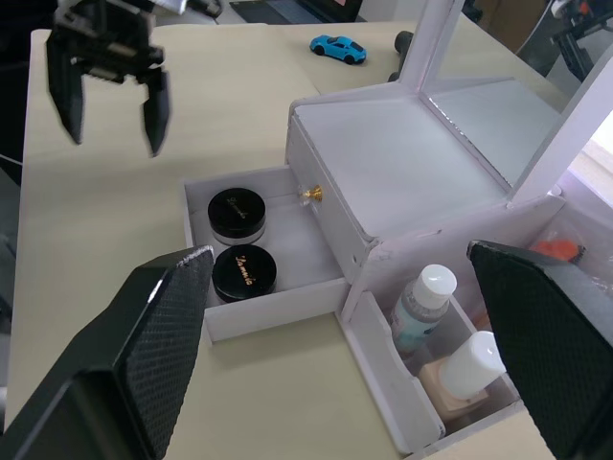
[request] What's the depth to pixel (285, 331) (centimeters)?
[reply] approx. 31.9 cm
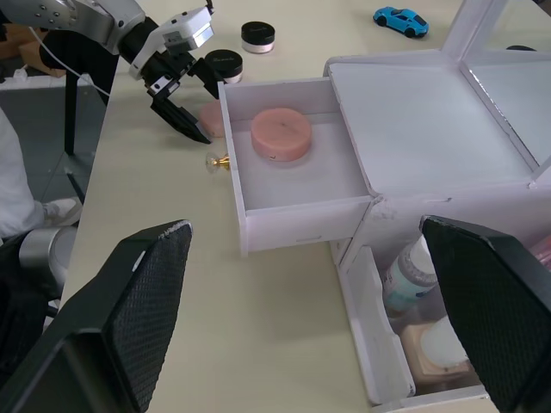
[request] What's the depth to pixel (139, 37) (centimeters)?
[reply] approx. 35.7 cm
